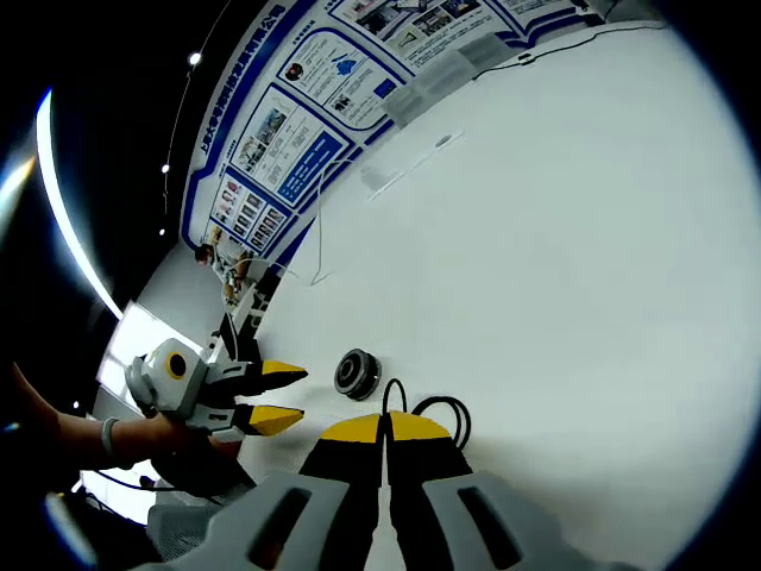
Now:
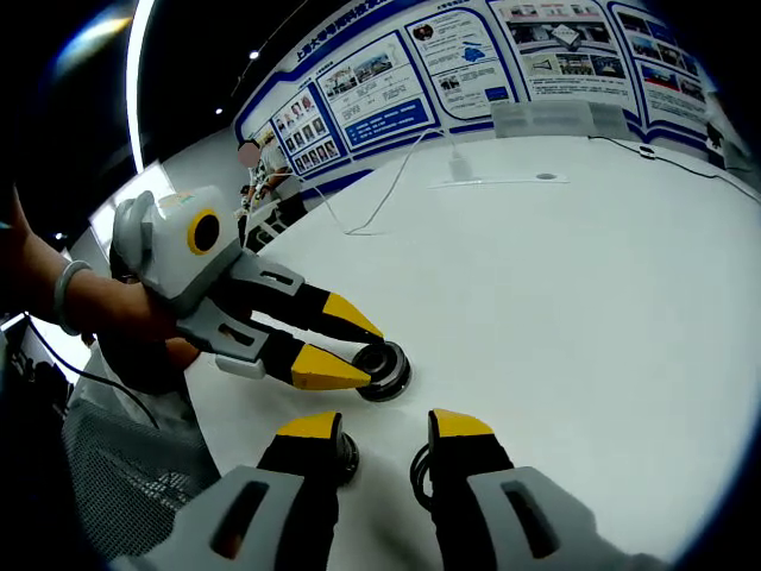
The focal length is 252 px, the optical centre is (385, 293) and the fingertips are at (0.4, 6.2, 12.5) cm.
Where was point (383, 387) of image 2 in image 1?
[358, 384]
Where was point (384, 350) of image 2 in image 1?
[351, 357]
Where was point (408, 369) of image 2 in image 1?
[374, 362]
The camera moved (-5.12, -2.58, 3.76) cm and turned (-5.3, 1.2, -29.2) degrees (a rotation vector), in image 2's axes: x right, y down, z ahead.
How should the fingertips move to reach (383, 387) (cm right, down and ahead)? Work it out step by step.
Match in image 1: (358, 384)
Lens distortion: small
With the camera's turn undone = (358, 384) rotated by (5.3, -1.2, 29.2) degrees = (319, 334)
Shift in x = 319 - 383 = -64 px
Pixels from centre = 319 - 385 = -66 px
Depth = (focal length · move right - pixels from centre · move ahead) / shift = (252 · (-5.12) - (-66) · 3.76) / (-64) = (-1290.24 - (-248.16)) / (-64) = -1042.08 / (-64) = 16.3 cm
Right of the camera ≈ -0.1 cm
Down from the camera ≈ 6.3 cm
Offset = (right, down, depth) - fingertips = (-0.1, 6.3, 16.3) - (0.4, 6.2, 12.5) = (-0.5, 0.1, 3.8) cm
Between the fingers? no
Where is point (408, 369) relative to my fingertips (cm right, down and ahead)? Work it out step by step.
Match in image 1: (374, 362)
Lens distortion: small
With the camera's turn undone = (374, 362) rotated by (5.3, -1.2, 29.2) degrees = (343, 324)
Shift in x = 343 - 408 = -65 px
Pixels from centre = 343 - 385 = -42 px
Depth = (focal length · move right - pixels from centre · move ahead) / shift = (252 · (-5.12) - (-42) · 3.76) / (-65) = (-1290.24 - (-157.92)) / (-65) = -1132.32 / (-65) = 17.4 cm
Right of the camera ≈ 1.7 cm
Down from the camera ≈ 5.4 cm
Offset = (right, down, depth) - fingertips = (1.7, 5.4, 17.4) - (0.4, 6.2, 12.5) = (1.3, -0.8, 4.9) cm
Between the fingers? no
